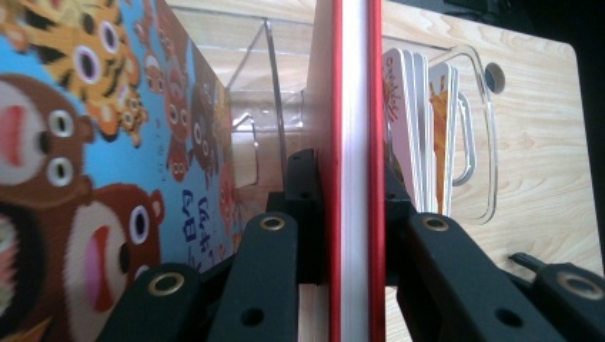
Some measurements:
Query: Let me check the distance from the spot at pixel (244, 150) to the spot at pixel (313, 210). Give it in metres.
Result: approx. 0.23 m
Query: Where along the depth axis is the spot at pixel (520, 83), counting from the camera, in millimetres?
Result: approx. 506 mm
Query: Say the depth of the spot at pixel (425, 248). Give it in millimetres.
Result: approx. 66 mm
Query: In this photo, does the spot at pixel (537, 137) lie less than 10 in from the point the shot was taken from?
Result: no
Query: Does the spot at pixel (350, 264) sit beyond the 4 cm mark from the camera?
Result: yes
